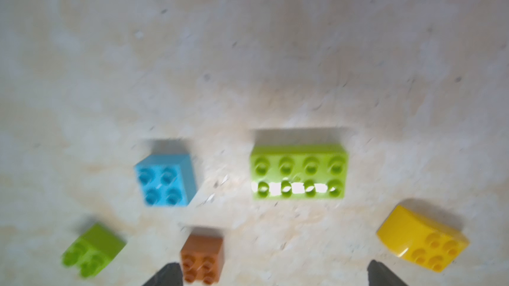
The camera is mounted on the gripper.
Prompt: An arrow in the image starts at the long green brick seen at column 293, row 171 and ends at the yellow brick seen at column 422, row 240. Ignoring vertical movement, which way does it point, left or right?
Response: right

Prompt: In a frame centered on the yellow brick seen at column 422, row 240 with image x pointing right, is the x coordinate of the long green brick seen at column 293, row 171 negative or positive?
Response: negative

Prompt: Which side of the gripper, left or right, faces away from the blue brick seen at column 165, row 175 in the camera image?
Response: right

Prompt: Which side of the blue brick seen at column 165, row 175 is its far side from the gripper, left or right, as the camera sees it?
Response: left

